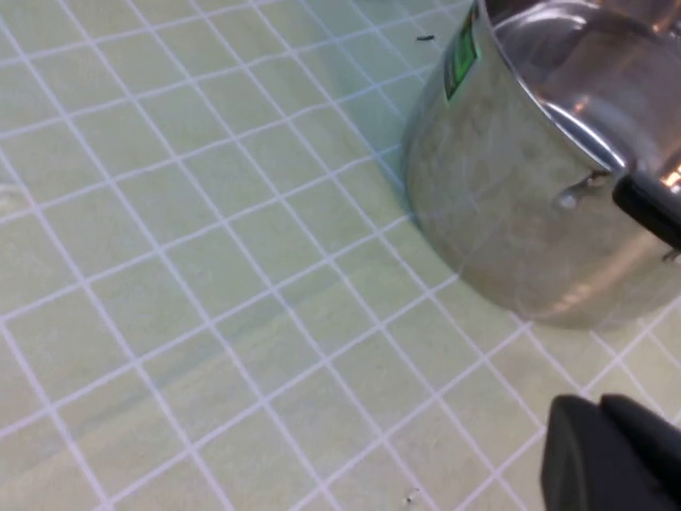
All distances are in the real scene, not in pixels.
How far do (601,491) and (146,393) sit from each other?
0.243m

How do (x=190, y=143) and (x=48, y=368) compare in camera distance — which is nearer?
(x=48, y=368)

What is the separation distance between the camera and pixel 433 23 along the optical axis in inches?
19.31

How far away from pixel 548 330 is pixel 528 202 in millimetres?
106

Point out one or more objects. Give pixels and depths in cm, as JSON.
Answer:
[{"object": "pot", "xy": [512, 202], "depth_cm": 31.8}]

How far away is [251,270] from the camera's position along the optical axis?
1.116 ft

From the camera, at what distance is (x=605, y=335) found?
398mm

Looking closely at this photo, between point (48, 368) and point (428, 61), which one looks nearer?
point (48, 368)

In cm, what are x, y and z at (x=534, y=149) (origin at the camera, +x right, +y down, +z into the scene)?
(8.8, -5.4, 29.0)

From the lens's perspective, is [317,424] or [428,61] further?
[428,61]

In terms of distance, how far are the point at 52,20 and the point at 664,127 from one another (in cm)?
39.8

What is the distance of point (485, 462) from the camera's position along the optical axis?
331 millimetres

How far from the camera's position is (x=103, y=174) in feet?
1.115

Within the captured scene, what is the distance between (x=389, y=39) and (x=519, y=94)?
0.208 m

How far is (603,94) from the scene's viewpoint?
0.458 meters

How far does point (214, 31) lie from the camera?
0.414m

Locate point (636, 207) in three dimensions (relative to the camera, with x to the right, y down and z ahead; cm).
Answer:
(10.7, -2.2, 23.4)

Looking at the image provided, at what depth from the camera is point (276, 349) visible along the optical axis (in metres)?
0.323
